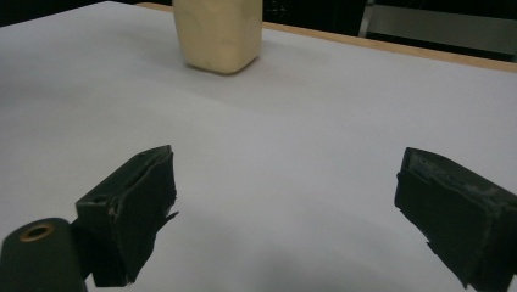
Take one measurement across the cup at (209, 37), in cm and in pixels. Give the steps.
Actual size ≈ 9.8 cm
Edges: (178, 37), (261, 37)
Apparent size = 261 − 178 = 83 px
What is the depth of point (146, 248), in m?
0.072
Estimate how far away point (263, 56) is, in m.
0.357
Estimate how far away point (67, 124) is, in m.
0.242
